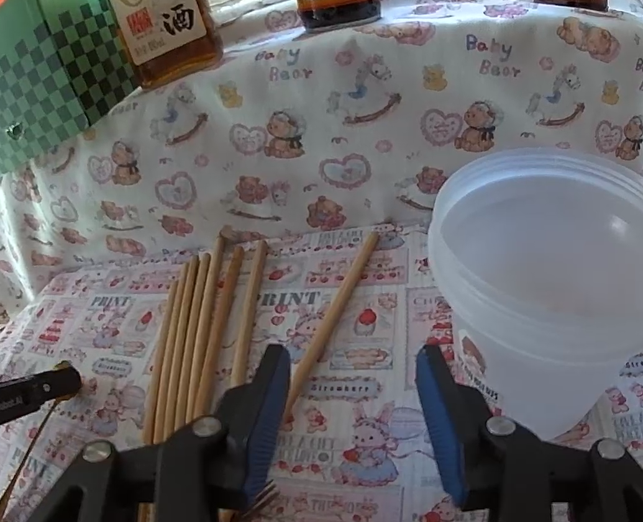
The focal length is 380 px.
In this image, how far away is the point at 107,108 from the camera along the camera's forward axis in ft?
0.79

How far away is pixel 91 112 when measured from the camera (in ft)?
0.74

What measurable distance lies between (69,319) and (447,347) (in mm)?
330

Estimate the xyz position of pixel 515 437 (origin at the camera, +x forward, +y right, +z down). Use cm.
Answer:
(7.0, 4.2, 4.0)

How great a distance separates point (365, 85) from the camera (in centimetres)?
21.6

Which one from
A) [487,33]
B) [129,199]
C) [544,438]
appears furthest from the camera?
[129,199]

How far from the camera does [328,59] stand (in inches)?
8.17

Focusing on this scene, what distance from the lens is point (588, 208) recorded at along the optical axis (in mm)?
130

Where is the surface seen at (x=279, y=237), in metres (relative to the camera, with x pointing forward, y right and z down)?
(0.308, -0.034, -0.019)

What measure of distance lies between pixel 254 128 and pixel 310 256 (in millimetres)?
102

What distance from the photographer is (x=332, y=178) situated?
26.6 centimetres

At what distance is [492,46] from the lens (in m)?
0.18

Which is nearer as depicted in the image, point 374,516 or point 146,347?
point 374,516

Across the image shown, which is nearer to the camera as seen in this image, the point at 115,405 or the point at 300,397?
the point at 300,397

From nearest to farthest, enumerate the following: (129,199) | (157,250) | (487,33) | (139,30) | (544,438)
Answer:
(544,438)
(487,33)
(139,30)
(129,199)
(157,250)

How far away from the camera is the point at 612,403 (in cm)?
13.8

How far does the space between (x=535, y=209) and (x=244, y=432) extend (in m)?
0.14

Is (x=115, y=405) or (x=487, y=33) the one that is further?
(x=115, y=405)

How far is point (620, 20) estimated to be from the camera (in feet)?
0.51

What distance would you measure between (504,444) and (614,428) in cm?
12.4

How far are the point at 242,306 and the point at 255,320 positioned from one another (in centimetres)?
1.8

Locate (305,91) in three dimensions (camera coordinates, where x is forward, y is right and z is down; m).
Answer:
(0.221, -0.011, -0.106)

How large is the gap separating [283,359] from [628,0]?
1.310 ft
